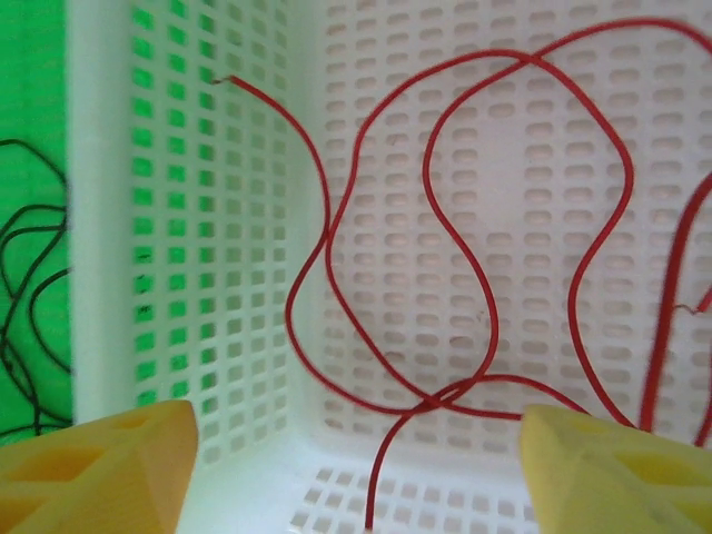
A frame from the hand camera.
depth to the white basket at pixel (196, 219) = 17.0cm
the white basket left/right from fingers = left: 6.4cm
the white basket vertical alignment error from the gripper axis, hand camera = up: 1.2cm
